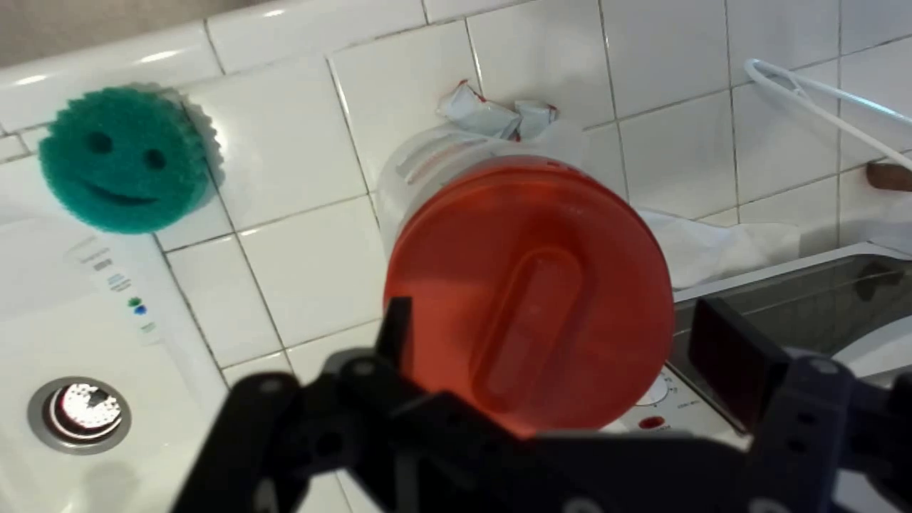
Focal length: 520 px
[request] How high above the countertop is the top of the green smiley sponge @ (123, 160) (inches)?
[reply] ~1.7 inches.
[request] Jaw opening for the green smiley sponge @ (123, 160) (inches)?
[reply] ~3.8 inches.
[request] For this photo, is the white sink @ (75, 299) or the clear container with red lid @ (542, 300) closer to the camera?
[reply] The clear container with red lid.
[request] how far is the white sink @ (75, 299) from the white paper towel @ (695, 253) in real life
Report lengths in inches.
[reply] ~26.0 inches.
